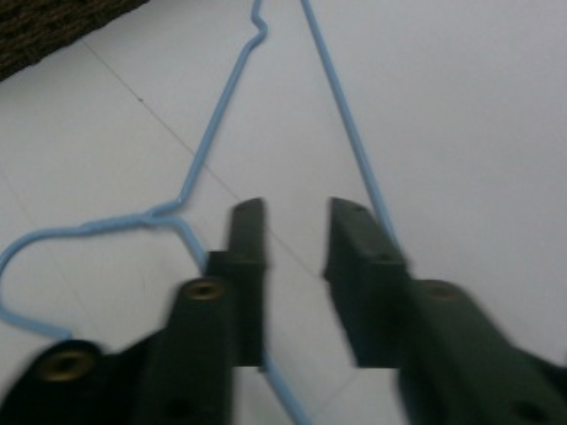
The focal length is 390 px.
Please report the distance between the lens and point (566, 91).
236 millimetres

What margin of depth does point (422, 162) have over point (256, 332)?
137 millimetres

Which is closest to the camera between point (433, 185) and point (385, 289)?
point (385, 289)

How far does the camera sit from point (68, 347)?
62 millimetres

Report the depth value at point (257, 262).
76 millimetres

How far is it from point (385, 289) over to point (257, 262)?
25 millimetres

